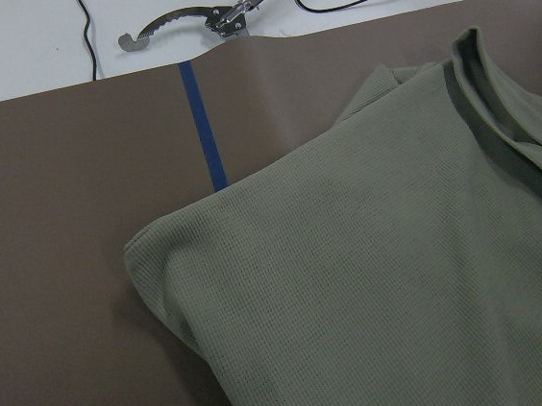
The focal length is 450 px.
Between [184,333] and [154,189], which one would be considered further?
[154,189]

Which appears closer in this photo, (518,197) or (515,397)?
(515,397)

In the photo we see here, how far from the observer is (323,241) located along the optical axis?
283mm

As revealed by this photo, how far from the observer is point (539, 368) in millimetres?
241

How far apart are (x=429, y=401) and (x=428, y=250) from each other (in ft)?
0.29

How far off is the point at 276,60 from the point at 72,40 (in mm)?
301

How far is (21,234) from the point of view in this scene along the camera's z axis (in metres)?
0.29

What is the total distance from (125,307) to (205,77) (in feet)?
0.62

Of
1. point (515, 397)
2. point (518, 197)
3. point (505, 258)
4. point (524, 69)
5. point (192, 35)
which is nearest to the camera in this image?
point (515, 397)

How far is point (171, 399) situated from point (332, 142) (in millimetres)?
195

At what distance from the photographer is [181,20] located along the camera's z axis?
0.55 metres

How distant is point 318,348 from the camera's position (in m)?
0.25

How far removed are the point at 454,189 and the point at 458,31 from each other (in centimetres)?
16.6

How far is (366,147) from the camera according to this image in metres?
0.32

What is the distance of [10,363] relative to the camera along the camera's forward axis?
251 millimetres

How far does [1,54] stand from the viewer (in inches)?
20.60

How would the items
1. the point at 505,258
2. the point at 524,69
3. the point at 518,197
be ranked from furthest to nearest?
the point at 524,69 → the point at 518,197 → the point at 505,258

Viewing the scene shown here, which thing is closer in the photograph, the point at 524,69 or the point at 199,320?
the point at 199,320

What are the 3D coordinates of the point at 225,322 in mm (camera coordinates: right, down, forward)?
(-26, 69, 257)

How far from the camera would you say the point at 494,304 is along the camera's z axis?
26.0 centimetres

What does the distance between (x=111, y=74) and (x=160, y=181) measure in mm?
256

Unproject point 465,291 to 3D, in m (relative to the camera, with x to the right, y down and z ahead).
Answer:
(0.116, 0.053, 0.265)

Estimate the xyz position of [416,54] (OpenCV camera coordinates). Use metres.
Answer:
(0.121, -0.124, 0.369)
